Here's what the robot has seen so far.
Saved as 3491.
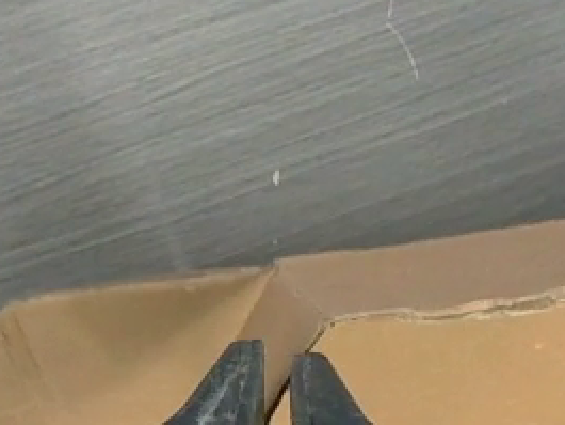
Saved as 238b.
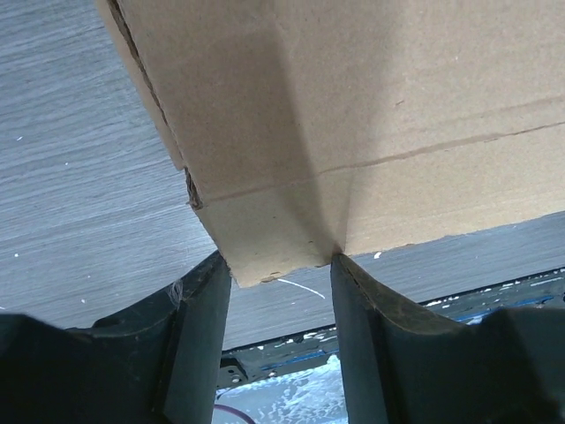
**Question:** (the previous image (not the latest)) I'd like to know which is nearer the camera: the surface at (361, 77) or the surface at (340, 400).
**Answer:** surface at (340, 400)

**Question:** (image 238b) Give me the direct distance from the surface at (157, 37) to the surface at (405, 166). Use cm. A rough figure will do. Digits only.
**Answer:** 8

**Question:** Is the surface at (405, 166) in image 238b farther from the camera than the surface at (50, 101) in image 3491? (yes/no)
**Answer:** no

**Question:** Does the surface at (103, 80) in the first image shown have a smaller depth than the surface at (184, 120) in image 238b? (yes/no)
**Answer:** no

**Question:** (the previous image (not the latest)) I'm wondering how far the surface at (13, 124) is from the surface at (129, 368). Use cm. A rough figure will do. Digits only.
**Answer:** 17

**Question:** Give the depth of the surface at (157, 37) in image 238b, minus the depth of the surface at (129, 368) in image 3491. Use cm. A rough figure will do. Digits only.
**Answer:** -14

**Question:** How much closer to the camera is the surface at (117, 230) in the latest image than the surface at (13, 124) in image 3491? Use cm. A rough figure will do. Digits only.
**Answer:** 14

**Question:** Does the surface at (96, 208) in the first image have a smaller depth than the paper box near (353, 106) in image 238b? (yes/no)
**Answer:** no

